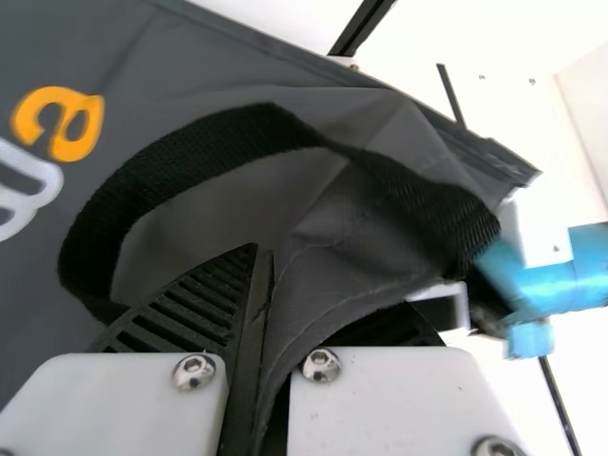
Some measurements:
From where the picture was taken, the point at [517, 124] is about 614 mm away.
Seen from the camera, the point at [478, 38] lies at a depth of 534 mm.
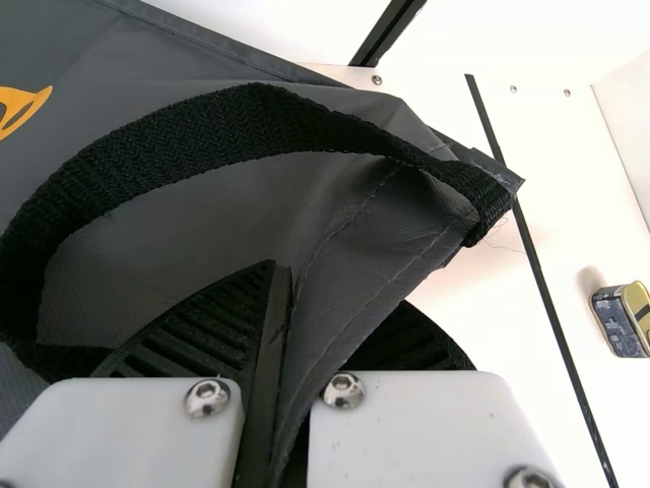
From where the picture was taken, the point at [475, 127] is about 547 mm away.
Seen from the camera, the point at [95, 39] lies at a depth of 322 mm.
